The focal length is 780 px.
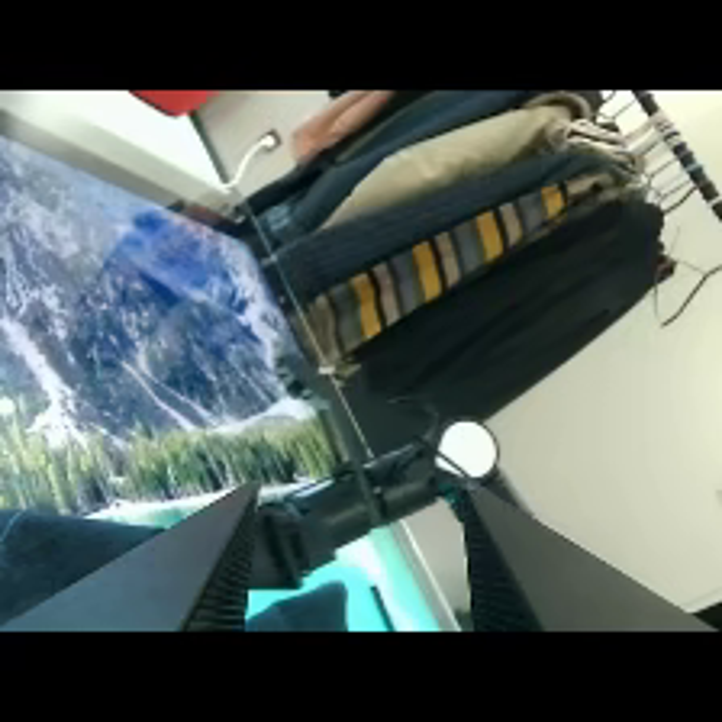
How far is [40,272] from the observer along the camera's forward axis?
733 millimetres

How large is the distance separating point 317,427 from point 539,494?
0.983 metres

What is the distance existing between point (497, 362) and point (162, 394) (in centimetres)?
71.6

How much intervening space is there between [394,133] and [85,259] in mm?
838

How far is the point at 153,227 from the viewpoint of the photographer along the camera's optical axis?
100.1cm

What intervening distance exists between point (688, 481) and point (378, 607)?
1.135 m

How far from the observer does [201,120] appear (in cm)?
281.2

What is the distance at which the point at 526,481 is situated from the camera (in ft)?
6.313

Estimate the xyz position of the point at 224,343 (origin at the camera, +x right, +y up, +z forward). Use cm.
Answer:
(-14.6, 4.0, 99.7)

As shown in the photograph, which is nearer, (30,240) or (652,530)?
(30,240)

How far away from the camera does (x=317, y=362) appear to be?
1.289 m

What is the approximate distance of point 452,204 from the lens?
133.1 cm

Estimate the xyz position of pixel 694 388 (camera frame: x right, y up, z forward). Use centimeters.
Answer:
(83.4, -3.4, 180.8)

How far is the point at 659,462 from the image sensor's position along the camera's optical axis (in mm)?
1827

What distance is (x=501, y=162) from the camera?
137.3cm

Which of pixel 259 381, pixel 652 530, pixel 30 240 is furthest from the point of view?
pixel 652 530

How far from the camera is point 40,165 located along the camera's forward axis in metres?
0.839

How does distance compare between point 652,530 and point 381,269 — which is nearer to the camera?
point 381,269

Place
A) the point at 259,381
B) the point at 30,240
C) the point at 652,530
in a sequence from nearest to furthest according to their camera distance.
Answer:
the point at 30,240
the point at 259,381
the point at 652,530

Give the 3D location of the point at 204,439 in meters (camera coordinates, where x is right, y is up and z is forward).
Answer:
(-0.142, -0.071, 0.829)

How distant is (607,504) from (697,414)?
29.7cm

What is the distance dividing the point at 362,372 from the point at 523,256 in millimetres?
341
